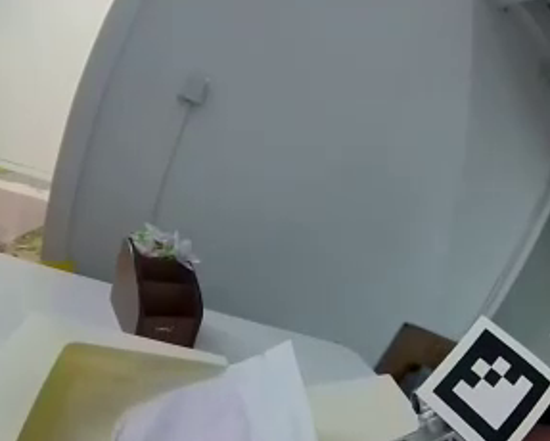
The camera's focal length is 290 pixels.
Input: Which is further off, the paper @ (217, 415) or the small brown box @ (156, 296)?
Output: small brown box
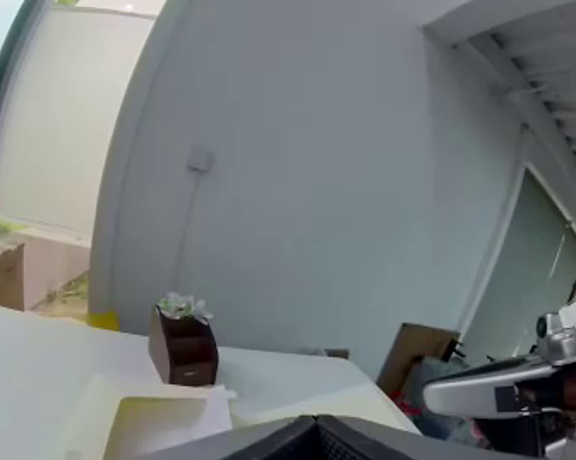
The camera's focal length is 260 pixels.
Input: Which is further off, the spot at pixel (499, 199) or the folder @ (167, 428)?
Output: spot at pixel (499, 199)
